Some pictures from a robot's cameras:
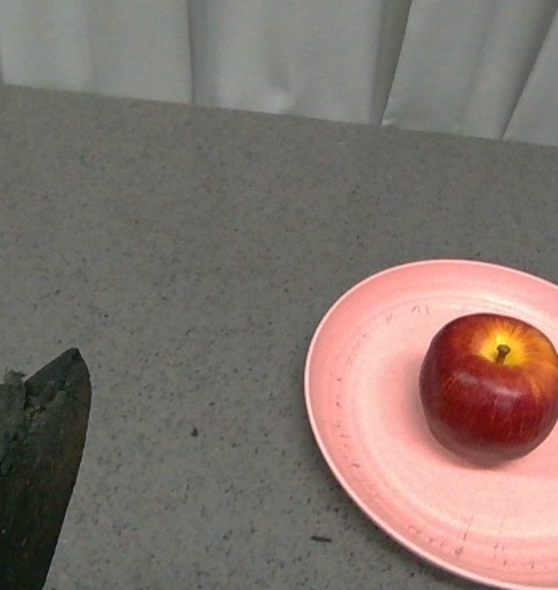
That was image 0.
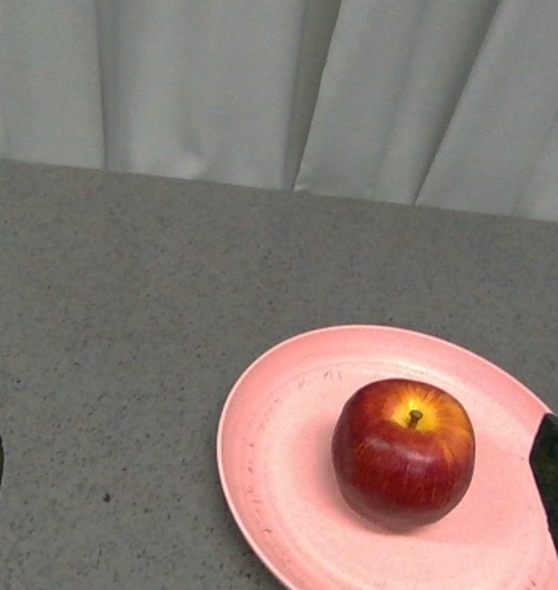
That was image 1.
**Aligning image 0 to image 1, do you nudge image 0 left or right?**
left

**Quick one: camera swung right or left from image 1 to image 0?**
left

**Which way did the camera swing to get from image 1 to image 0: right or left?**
left

